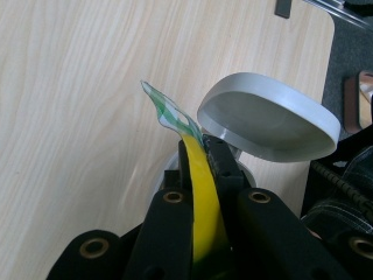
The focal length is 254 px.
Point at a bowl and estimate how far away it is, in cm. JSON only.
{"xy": [269, 117], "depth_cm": 15.0}
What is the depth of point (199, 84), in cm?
30.7
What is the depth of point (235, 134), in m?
0.192
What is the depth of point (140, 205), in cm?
27.4
